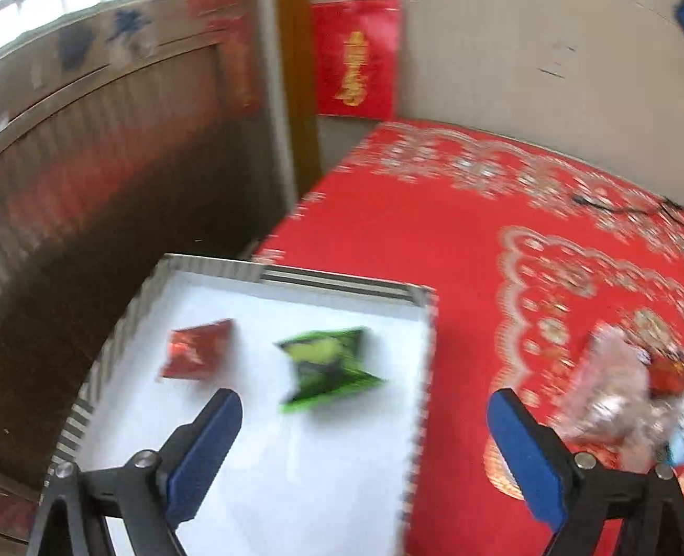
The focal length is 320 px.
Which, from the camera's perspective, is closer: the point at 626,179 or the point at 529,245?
the point at 529,245

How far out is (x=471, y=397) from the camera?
0.631ft

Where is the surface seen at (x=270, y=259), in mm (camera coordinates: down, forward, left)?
(-17, 293, 66)

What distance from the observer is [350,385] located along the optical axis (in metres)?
0.18

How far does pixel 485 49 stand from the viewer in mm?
429

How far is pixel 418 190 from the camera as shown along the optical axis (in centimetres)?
37.0

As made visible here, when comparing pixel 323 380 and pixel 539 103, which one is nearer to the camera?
pixel 323 380

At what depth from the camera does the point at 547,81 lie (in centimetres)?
41.9

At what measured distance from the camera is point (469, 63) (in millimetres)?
460

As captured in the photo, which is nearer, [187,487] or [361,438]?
[187,487]

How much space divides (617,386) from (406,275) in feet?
0.64

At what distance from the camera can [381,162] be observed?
16.71 inches

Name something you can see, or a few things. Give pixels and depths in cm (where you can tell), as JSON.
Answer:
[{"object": "red patterned tablecloth", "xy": [447, 213], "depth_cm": 33.4}, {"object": "shallow box", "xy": [423, 360]}]

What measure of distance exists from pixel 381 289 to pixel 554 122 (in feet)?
1.79

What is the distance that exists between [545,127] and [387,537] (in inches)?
26.28

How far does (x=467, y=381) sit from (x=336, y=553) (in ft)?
0.46

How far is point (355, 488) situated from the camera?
6.08 inches

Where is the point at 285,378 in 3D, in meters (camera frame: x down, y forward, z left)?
(0.067, 0.208, 0.039)
